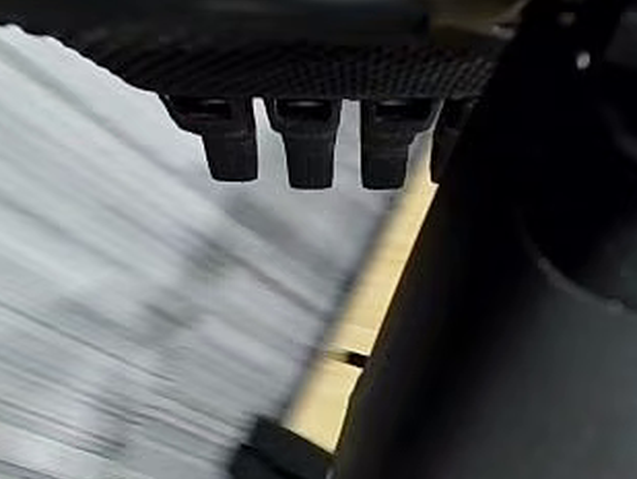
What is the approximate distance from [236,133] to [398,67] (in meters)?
0.07

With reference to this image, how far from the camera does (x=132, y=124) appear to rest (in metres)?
0.74

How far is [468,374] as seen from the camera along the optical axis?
5.7cm

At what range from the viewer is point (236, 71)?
8.9cm

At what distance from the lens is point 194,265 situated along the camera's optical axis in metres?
0.79

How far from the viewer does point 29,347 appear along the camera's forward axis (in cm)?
68.5

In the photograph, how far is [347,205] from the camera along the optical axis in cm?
91.2

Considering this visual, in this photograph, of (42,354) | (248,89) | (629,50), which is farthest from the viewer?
(42,354)

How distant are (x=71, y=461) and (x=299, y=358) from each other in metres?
0.31

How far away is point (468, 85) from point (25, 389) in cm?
70.8

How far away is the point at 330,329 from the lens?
0.90 m

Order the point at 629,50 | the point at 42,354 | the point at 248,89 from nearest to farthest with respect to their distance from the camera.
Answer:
the point at 629,50
the point at 248,89
the point at 42,354

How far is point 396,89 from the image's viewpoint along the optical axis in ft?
0.30

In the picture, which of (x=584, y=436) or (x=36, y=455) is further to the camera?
(x=36, y=455)

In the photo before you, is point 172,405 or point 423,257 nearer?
point 423,257

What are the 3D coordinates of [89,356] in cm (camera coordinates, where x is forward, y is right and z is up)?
(72.1, -25.7, -13.5)

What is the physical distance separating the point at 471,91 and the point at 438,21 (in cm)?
3.2

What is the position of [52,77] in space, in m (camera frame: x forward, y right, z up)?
(0.685, -0.276, 0.167)

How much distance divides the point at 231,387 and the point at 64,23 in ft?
2.59

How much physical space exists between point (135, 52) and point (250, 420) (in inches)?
31.70

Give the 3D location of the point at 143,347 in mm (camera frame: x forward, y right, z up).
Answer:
(755, -207, -132)

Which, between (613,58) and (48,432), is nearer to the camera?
(613,58)

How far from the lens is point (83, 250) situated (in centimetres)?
71.1
